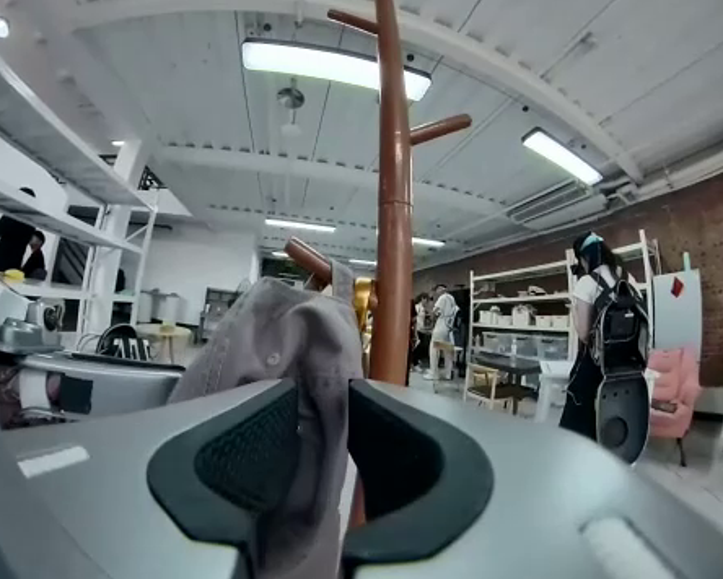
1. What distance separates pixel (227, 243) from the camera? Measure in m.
4.52 m
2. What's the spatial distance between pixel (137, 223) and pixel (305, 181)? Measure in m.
3.97 m
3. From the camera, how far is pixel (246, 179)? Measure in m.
3.07 m
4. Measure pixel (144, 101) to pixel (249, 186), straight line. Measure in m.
1.91 m
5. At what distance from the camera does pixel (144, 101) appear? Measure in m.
1.43 m
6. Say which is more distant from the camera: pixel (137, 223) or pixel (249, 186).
pixel (137, 223)
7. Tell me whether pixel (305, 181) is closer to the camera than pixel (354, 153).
nope
